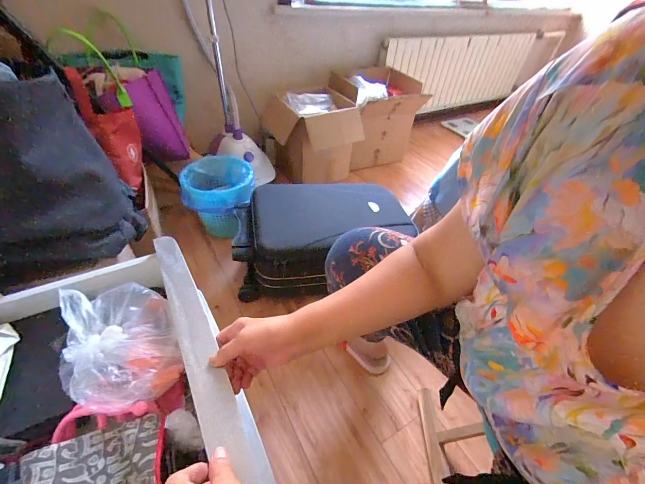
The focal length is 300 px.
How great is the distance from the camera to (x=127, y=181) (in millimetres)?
901

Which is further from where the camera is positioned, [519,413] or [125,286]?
[125,286]

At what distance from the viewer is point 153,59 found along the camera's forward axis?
113.4 cm

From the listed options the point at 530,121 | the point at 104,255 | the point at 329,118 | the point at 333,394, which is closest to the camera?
the point at 530,121

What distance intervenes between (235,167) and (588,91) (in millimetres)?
1110

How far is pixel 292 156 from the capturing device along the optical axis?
142.0 cm

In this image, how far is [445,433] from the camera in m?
0.681

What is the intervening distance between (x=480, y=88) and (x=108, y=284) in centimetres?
250.7

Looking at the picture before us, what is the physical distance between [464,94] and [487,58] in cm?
24.0

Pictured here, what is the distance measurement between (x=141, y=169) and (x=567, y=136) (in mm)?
1025

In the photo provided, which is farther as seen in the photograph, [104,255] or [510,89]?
[510,89]

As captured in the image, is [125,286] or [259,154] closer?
[125,286]

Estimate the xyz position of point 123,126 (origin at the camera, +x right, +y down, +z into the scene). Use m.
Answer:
(-0.559, -0.324, 0.830)

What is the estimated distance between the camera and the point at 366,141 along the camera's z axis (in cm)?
143.6

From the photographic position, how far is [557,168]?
8.29 inches

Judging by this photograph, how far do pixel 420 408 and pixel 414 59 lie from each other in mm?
1719

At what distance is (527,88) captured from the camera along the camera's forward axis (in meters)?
0.240

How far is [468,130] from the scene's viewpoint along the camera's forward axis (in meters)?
2.081

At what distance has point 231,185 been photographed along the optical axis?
1174 mm

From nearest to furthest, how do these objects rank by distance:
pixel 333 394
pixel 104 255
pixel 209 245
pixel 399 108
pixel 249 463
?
pixel 249 463, pixel 104 255, pixel 333 394, pixel 209 245, pixel 399 108

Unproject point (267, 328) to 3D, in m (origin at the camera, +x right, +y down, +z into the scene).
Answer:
(-0.072, 0.112, 0.384)

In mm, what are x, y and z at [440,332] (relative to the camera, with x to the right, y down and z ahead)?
(187, 143, 468)

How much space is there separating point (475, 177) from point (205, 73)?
1.369 metres
